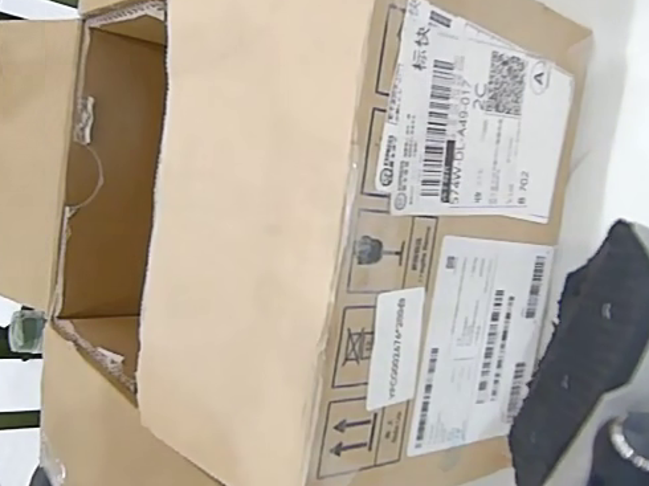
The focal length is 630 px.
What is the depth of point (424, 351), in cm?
27.2
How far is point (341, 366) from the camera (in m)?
0.245
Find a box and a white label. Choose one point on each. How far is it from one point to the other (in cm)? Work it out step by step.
Box: at (319, 311), depth ≈ 23.8 cm
White label: at (490, 286), depth ≈ 29.3 cm
Offset across the image ≈ 8.4 cm
Depth offset = 29.3 - 23.8 = 5.5 cm
Distance = √(offset across the image² + depth offset²) = √(8.4² + 5.5²) = 10.0 cm
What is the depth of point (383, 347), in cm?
25.7
